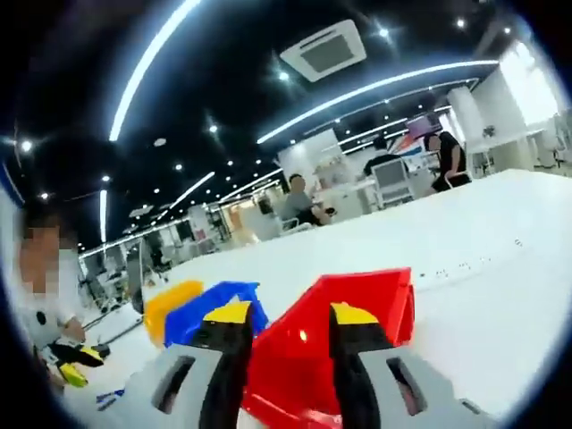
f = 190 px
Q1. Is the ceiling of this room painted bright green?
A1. No, the ceiling is dark.

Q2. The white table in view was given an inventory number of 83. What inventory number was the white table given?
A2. The white table was given inventory number 83.

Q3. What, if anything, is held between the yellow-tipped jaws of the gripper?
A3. Nothing is held between the jaws, which are open.

Q4. For this image, determine the depth of the red bin seen at [357, 299]. Tell me briefly.
A4. 0.6 feet from the camera.

Q5. Tell me how far into the scene the spot at [195, 209] sits, measured from the camera. Answer in a sentence.
A5. I'd say 15.6 feet.

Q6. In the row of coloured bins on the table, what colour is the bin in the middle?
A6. Blue

Q7. Which one is more in the foreground, the spot at [135, 143] or the spot at [180, 318]? Answer in a sentence.
A7. The spot at [180, 318] is nearer.

Q8. How far does the camera sit from the spot at [271, 121]? Answer in a sentence.
A8. The spot at [271, 121] sits about 10.9 feet away.

